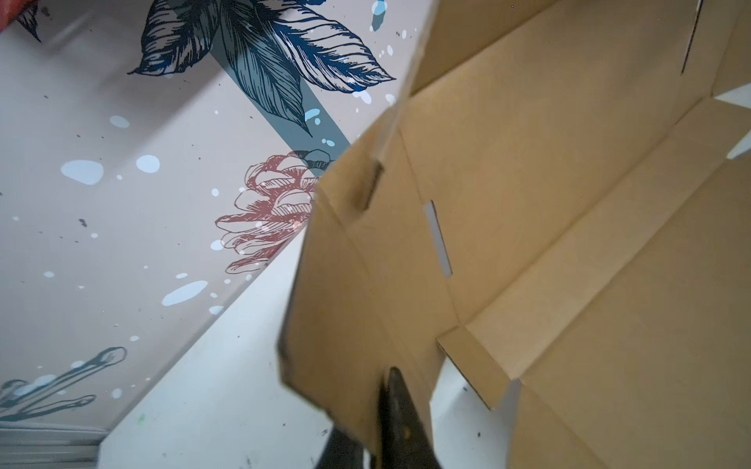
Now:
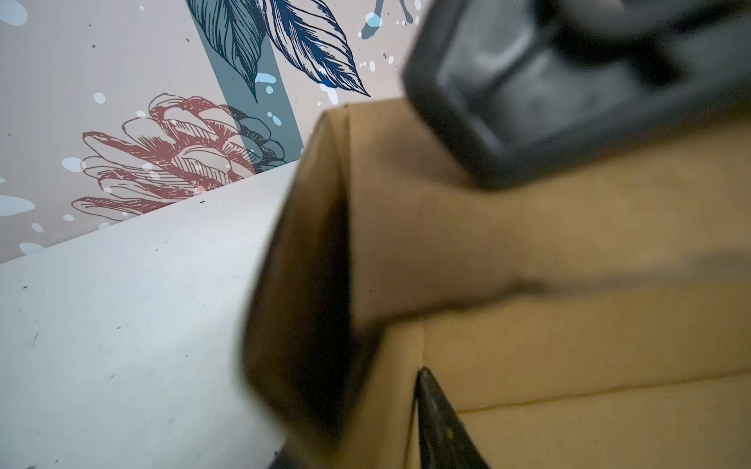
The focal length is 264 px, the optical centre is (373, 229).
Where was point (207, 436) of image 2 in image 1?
hidden
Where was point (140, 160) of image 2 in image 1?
[253, 222]
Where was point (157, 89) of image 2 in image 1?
[246, 166]
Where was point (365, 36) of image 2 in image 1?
[376, 27]
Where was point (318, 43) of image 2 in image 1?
[341, 59]
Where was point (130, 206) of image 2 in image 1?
[258, 257]
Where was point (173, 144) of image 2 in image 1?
[268, 200]
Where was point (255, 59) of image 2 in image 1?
[299, 102]
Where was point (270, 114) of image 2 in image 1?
[324, 140]
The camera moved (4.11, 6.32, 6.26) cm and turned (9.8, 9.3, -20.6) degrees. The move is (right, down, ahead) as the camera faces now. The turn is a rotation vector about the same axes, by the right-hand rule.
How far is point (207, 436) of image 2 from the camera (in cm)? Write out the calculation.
Match in image 1: hidden, so can't triangulate
Depth by eye ≈ 15.5 cm
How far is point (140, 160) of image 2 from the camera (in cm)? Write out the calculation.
Match in image 1: (253, 222)
Lens distortion: small
Without the rotation = (253, 222) rotated by (-9.8, -9.3, 20.6) degrees = (201, 214)
Shift in x = 201 − 140 = 61 px
Pixels from centre = 201 − 373 = -172 px
Depth = (focal length × move right − pixels from centre × move ahead) / shift = (264 × 4.11 − (-172) × 6.26) / 61 = (1085.04 − (-1076.72)) / 61 = 2161.76 / 61 = 35.4 cm
